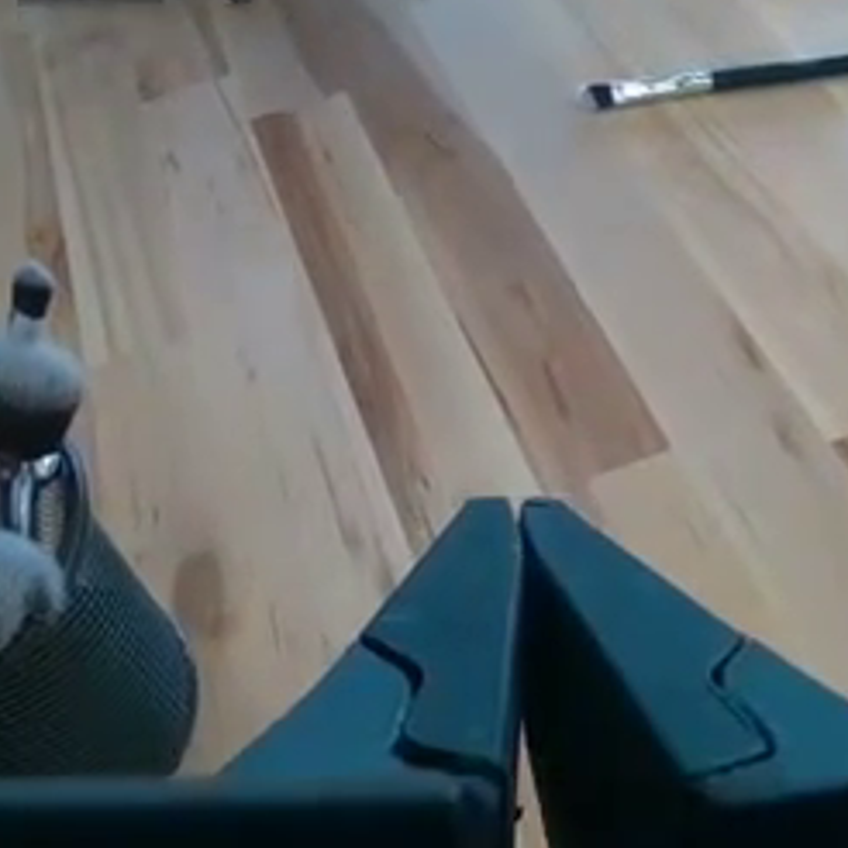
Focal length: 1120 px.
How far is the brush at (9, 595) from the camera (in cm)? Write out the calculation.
Actual size ≈ 2.2 cm
Edges: (5, 650), (15, 533)
Apparent size = √((15 − 5)² + (650 − 533)²) = 117 px
Distance = focal length × actual size ÷ apparent size = 1120 × 2.2 ÷ 117 = 21.1 cm
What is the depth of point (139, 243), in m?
0.450
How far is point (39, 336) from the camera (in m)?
0.243
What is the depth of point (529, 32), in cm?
50.3
